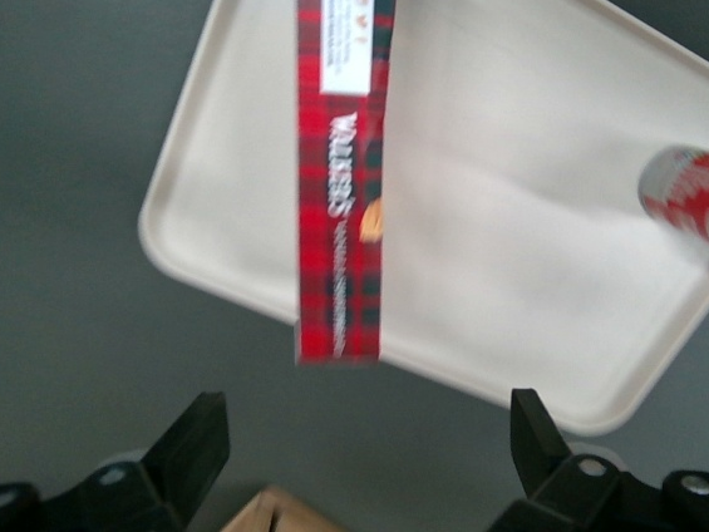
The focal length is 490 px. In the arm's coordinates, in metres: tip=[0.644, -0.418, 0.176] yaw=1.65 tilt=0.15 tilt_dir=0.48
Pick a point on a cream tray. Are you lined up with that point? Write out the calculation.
Cream tray: at (536, 245)
Where the gripper would land: (365, 298)
Offset right in the image: about 0.117 m
Offset up in the image: about -0.008 m (measured parallel to the ground, though from here the point appears above the landing spot)
Image right, in the arm's axes = (cos(yaw), sin(yaw)) = (cos(1.65), sin(1.65)) = (-0.079, 0.997)
Image up, in the arm's axes = (-sin(yaw), cos(yaw)) = (-0.997, -0.079)
Move = offset right * image right + offset up * image up = 0.117 * (-0.079, 0.997) + (-0.008) * (-0.997, -0.079) = (-0.001, 0.117) m
New position = tip + move = (0.644, -0.418) + (-0.001, 0.117) = (0.643, -0.301) m
Length of the move = sqrt((-0.001)^2 + 0.117^2) = 0.117 m
Lined up (within 0.02 m)? 0.117 >= 0.02, so no
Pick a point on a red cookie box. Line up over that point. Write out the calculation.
Red cookie box: at (344, 157)
Where the gripper would land: (365, 298)
Offset right in the image: about -0.007 m
Offset up in the image: about 0.068 m
Image right, in the arm's axes = (cos(yaw), sin(yaw)) = (cos(1.65), sin(1.65)) = (-0.079, 0.997)
Image up, in the arm's axes = (-sin(yaw), cos(yaw)) = (-0.997, -0.079)
Move = offset right * image right + offset up * image up = -0.007 * (-0.079, 0.997) + 0.068 * (-0.997, -0.079) = (-0.067, -0.012) m
New position = tip + move = (0.644, -0.418) + (-0.067, -0.012) = (0.577, -0.430) m
Length of the move = sqrt((-0.067)^2 + (-0.012)^2) = 0.068 m
Lined up to begin with (within 0.02 m)? 0.068 >= 0.02, so no
